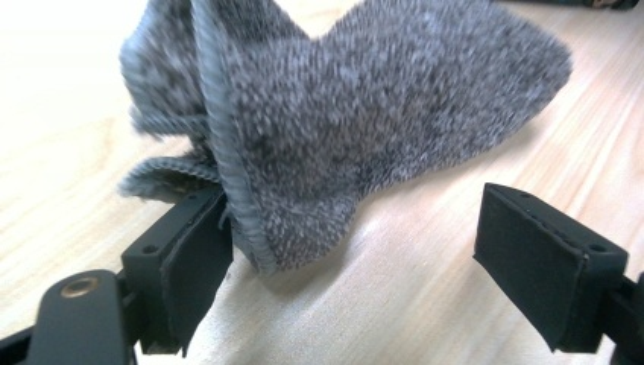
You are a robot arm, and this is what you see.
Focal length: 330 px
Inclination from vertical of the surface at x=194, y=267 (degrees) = 8
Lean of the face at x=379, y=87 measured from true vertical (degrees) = 45
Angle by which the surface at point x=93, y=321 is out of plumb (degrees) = 52
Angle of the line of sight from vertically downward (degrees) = 28
